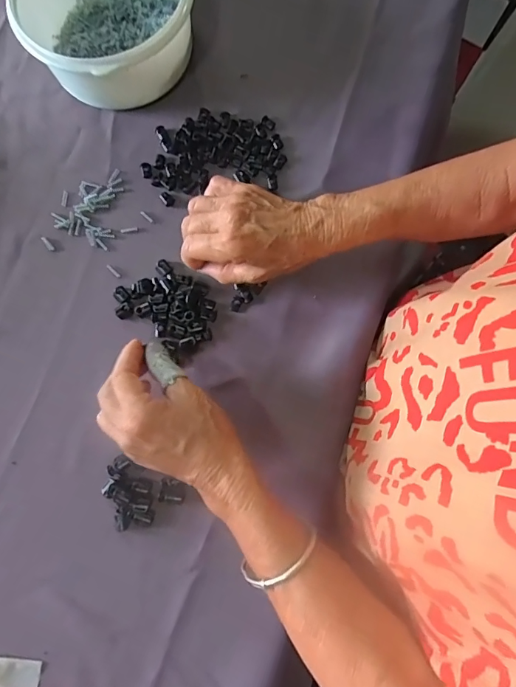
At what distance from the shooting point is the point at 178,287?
38.8cm

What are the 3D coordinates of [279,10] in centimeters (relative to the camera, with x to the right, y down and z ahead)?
(2.2, -35.0, 43.1)

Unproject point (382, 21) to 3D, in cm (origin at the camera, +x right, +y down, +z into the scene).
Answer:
(12.8, -33.2, 42.7)

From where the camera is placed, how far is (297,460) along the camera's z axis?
36.7 centimetres

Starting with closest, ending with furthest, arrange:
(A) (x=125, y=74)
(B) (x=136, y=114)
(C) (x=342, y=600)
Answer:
(C) (x=342, y=600) → (A) (x=125, y=74) → (B) (x=136, y=114)

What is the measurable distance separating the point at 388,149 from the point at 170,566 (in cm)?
42.6

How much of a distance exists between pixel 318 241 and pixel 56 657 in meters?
0.39

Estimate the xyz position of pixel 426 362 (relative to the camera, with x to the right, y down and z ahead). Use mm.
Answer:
(111, 12, 289)

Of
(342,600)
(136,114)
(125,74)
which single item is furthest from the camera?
(136,114)

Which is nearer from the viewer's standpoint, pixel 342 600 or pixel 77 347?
pixel 342 600

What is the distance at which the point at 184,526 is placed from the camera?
14.47 inches

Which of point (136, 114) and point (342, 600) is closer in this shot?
point (342, 600)

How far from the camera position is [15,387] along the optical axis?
380mm

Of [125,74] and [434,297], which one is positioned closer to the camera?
[434,297]

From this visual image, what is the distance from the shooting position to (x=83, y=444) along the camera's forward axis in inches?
14.76

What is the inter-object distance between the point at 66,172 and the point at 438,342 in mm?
370

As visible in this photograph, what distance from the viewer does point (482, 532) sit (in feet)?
0.68

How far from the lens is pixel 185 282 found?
0.39 meters

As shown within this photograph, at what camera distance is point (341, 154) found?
0.41m

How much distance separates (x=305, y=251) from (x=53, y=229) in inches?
9.59

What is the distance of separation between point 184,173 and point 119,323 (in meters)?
0.16

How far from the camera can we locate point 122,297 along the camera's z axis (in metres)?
0.39

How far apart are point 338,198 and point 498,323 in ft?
0.55
